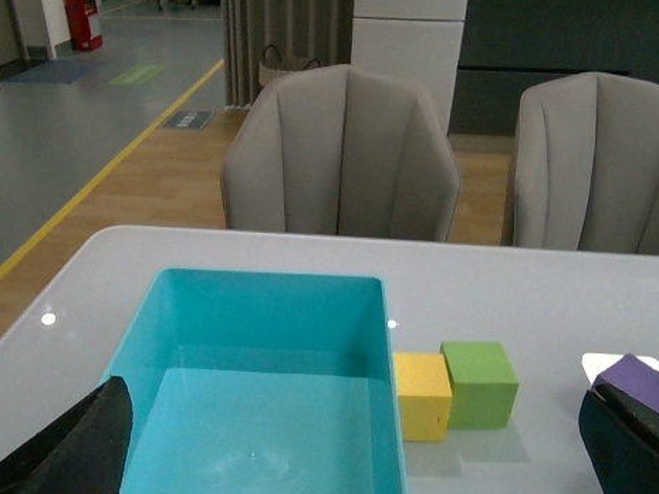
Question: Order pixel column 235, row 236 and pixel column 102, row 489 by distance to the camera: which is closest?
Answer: pixel column 102, row 489

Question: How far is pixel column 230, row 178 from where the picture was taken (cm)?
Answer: 101

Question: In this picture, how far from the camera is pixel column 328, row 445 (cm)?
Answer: 52

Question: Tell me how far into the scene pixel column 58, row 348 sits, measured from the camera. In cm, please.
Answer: 64

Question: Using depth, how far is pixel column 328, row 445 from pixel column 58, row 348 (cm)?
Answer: 34

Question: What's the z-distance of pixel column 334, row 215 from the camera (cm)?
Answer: 106

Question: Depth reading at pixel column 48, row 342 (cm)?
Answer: 65

